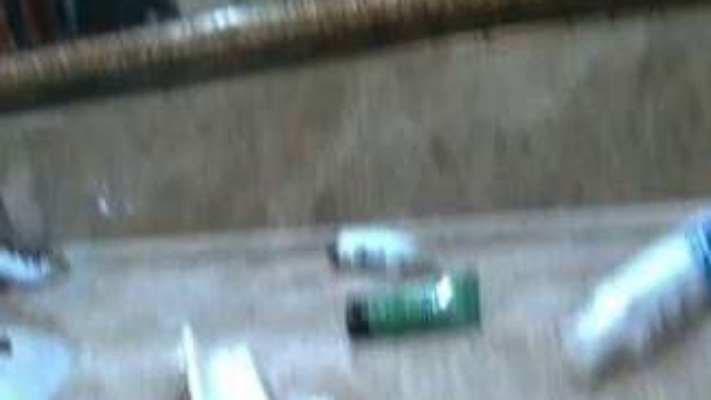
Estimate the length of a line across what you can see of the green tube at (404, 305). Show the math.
True size ≈ 9.8 cm
Edge pixels: (348, 311), (479, 298)
Apparent size = √((479 − 348)² + (311 − 298)²) = 132 px
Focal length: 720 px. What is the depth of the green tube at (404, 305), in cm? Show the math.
Distance = focal length × true size ÷ apparent size = 720 × 9.8 ÷ 132 = 53.5 cm
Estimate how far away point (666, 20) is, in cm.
58.5
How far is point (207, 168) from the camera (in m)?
0.76
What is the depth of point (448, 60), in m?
0.65
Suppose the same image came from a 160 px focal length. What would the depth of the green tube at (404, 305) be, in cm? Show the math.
Distance = focal length × true size ÷ apparent size = 160 × 9.8 ÷ 132 = 11.9 cm
